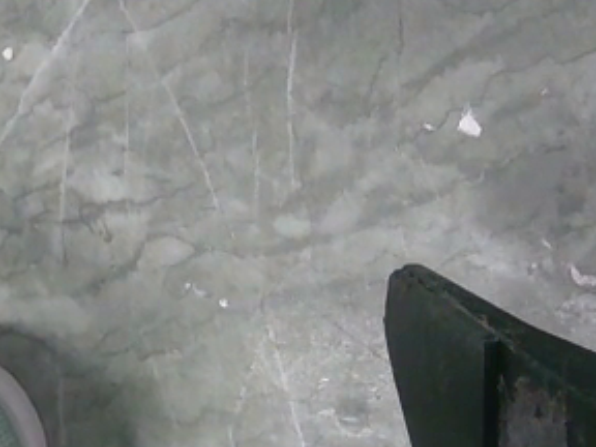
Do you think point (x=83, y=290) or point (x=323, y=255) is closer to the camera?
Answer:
point (x=323, y=255)
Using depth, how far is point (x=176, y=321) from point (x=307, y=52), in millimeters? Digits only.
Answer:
84
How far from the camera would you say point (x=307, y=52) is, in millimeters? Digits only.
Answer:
177
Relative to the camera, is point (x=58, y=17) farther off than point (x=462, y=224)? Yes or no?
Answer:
Yes.
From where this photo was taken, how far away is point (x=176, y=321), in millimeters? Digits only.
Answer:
219
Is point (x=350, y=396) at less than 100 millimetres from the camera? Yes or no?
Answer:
No.
